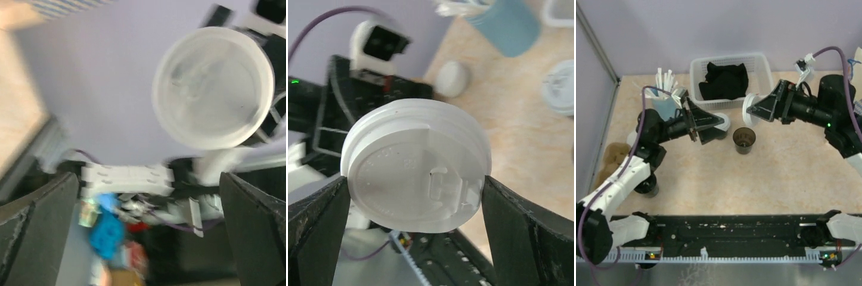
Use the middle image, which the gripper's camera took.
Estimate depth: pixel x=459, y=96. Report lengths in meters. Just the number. 0.697
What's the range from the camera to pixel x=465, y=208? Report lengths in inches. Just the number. 5.8
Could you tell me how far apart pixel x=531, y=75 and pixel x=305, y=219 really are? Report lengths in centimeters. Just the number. 57.0
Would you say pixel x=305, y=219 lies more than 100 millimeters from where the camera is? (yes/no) No.
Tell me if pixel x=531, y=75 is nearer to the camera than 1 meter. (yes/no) Yes.
